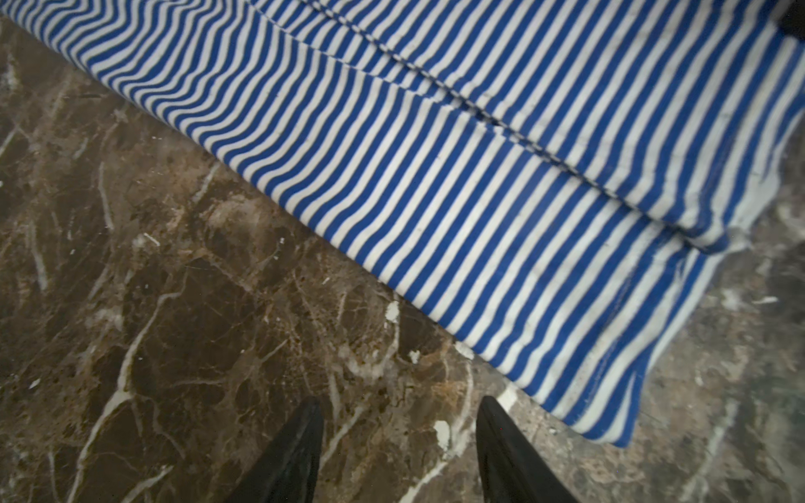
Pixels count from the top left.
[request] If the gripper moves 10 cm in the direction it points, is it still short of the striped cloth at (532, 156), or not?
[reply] no
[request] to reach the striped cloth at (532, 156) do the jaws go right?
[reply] yes
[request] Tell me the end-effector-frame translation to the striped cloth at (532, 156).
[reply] right 6.5 cm; up 6.5 cm; forward 7.9 cm
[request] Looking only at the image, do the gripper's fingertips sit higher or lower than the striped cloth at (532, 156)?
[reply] lower
